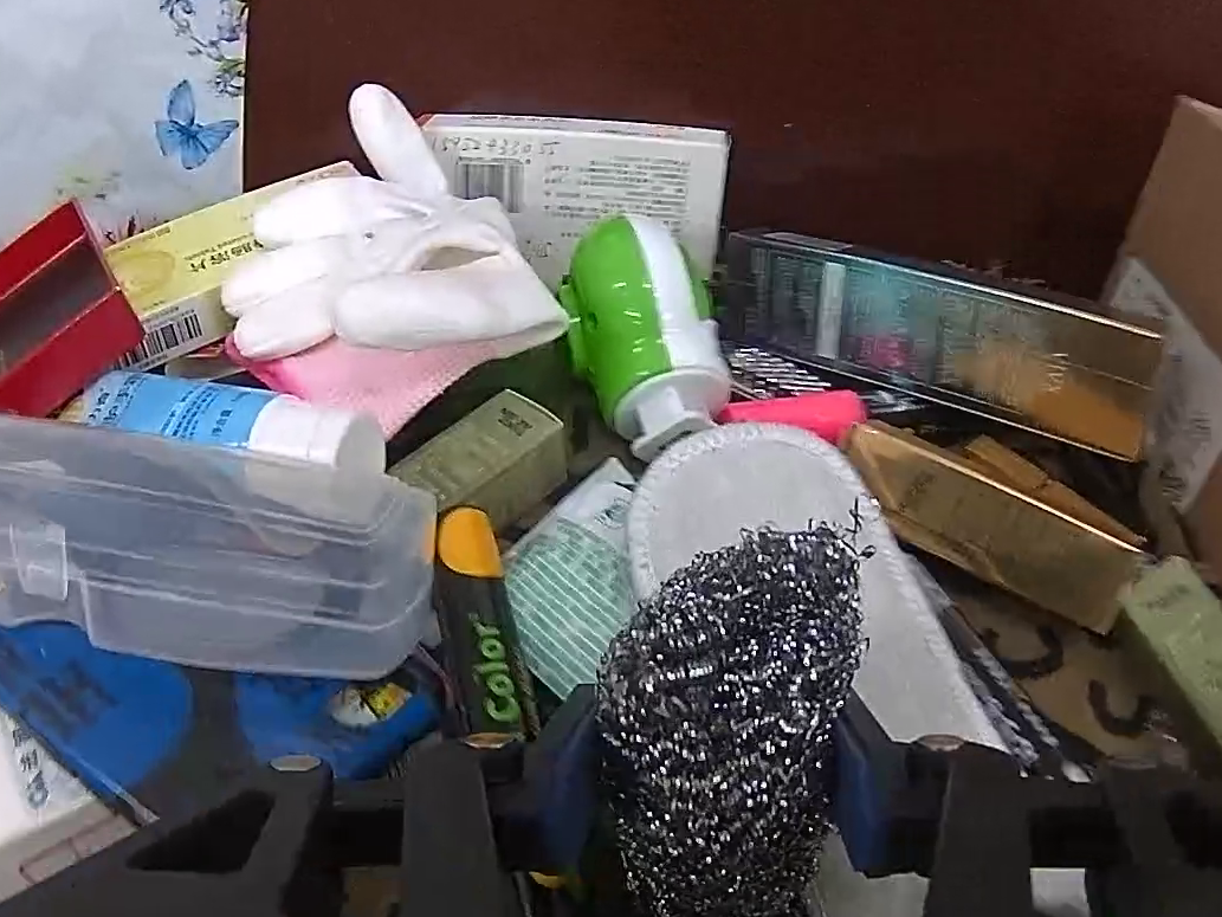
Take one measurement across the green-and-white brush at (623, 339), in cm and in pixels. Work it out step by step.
Actual size ~ 4.1 cm
Opposite edges: (576, 365), (707, 294)
Apparent size = sqrt((707 - 576)**2 + (365 - 294)**2) = 149 px
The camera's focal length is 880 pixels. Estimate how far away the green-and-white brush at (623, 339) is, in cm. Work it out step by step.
Distance = focal length * actual size / apparent size = 880 * 4.1 / 149 = 24.2 cm
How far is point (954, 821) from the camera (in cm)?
8.3
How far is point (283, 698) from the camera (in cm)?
14.3
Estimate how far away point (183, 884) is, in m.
0.063
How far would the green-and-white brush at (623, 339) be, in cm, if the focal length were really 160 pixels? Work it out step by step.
Distance = focal length * actual size / apparent size = 160 * 4.1 / 149 = 4.4 cm
